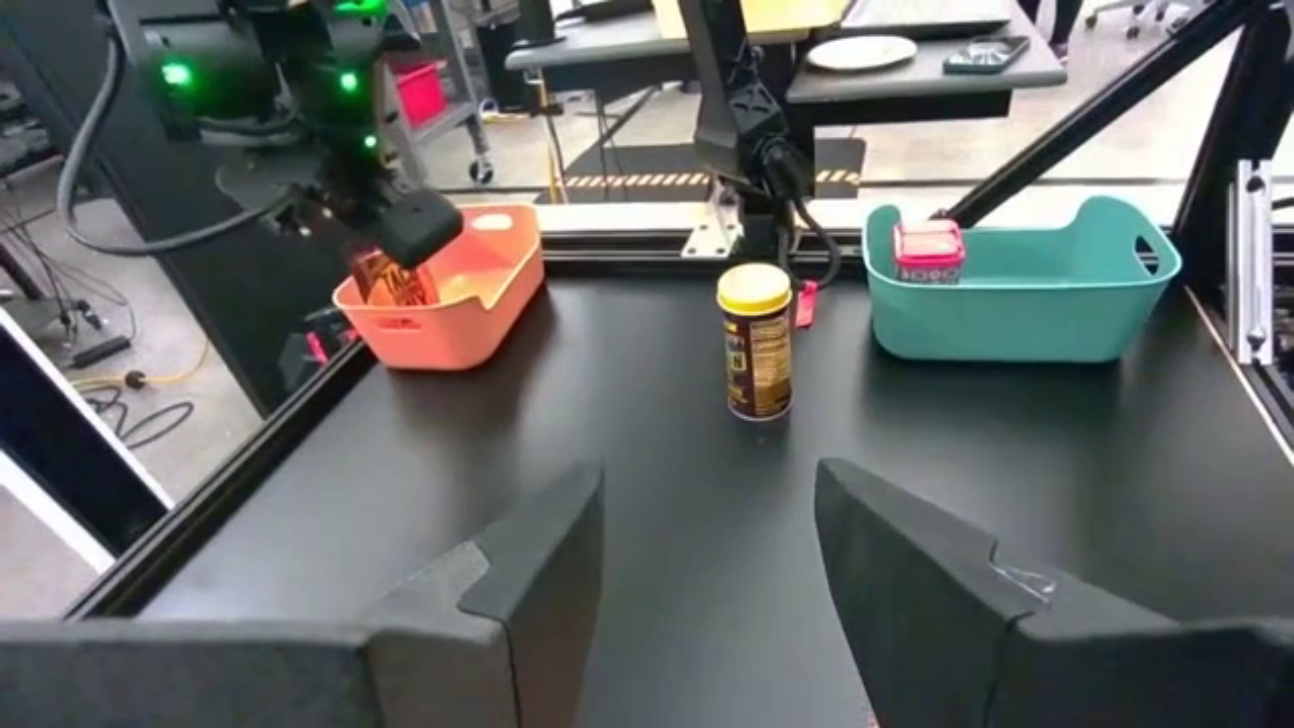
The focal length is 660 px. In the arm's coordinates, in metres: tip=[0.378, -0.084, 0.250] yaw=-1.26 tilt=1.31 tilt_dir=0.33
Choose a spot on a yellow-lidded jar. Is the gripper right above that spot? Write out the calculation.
Yellow-lidded jar: pixel (753, 296)
Where the gripper would land: below the image
Offset right in the image ≈ 0.043 m
Offset up in the image ≈ 0.307 m
Image right, in the arm's axes = (cos(yaw), sin(yaw)) = (cos(-1.26), sin(-1.26)) = (0.306, -0.952)
Image up, in the arm's axes = (-sin(yaw), cos(yaw)) = (0.952, 0.306)
Move = offset right × image right + offset up × image up = 0.043 × (0.306, -0.952) + 0.307 × (0.952, 0.306) = (0.305, 0.053) m
Target = tip + move = (0.378, -0.084) + (0.305, 0.053) = (0.683, -0.031) m
Distance to move = √(0.305² + 0.053²) = 0.310 m
Lined up (within 0.02 m)? 0.310 ≥ 0.02, so no
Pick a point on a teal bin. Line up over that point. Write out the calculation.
Teal bin: pixel (1054, 296)
Where the gripper would land: below the image
Offset right in the image ≈ 0.248 m
Offset up in the image ≈ 0.311 m
Image right, in the arm's axes = (cos(yaw), sin(yaw)) = (cos(-1.26), sin(-1.26)) = (0.306, -0.952)
Image up, in the arm's axes = (-sin(yaw), cos(yaw)) = (0.952, 0.306)
Move = offset right × image right + offset up × image up = 0.248 × (0.306, -0.952) + 0.311 × (0.952, 0.306) = (0.372, -0.141) m
Target = tip + move = (0.378, -0.084) + (0.372, -0.141) = (0.750, -0.225) m
Distance to move = √(0.372² + (-0.141)²) = 0.398 m
Lined up to begin with (within 0.02 m)? 0.398 ≥ 0.02, so no
